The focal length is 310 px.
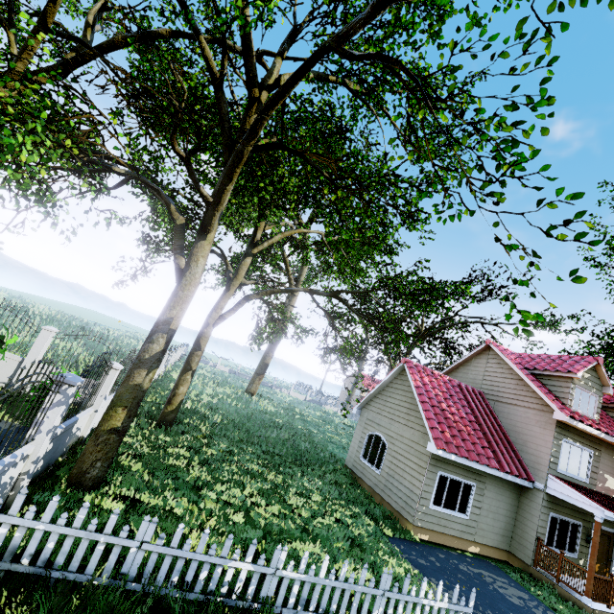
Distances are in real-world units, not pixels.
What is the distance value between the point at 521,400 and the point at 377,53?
52.6 feet

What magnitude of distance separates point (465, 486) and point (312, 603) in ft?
30.9

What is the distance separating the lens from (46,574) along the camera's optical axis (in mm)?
4520

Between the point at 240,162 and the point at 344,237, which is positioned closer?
the point at 240,162

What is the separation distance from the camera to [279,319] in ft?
51.1

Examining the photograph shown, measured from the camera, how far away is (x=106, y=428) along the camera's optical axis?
22.5ft

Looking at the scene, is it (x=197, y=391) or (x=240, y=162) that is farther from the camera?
(x=197, y=391)

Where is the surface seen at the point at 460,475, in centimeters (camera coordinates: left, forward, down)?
(-622, 1240, 680)

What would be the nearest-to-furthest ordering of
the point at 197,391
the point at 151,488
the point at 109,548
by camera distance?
the point at 109,548 → the point at 151,488 → the point at 197,391

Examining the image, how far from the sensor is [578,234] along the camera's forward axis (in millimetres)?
4348

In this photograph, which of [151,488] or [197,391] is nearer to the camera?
[151,488]

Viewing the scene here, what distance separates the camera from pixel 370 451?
1561 cm

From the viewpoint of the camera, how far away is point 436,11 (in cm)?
757

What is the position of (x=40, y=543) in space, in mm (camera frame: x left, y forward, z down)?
(4207, 4852, 3737)

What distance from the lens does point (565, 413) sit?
12.8 m

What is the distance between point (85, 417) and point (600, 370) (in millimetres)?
20325

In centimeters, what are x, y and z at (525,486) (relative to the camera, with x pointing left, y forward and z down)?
(-937, 1318, 772)

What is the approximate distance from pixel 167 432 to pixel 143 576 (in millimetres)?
7258

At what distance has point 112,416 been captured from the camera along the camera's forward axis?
6.94 meters

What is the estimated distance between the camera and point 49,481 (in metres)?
6.35

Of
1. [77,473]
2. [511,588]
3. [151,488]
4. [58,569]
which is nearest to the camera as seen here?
[58,569]

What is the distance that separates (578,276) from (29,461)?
9.81 meters

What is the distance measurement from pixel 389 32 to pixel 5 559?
14.7 m
